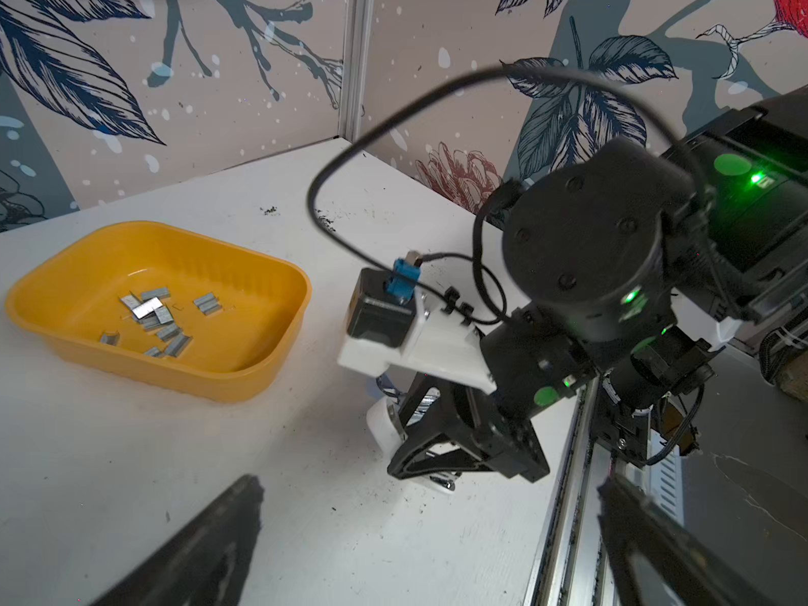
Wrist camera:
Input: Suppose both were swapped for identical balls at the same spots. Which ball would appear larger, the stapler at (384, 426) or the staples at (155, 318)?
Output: the stapler
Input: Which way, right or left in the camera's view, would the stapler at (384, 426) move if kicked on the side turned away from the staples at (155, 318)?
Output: left
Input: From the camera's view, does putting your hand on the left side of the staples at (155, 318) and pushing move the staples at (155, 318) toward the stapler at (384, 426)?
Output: yes
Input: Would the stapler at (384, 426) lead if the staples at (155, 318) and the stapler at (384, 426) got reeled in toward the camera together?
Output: yes
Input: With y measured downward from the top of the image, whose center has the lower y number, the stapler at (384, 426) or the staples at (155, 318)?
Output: the staples
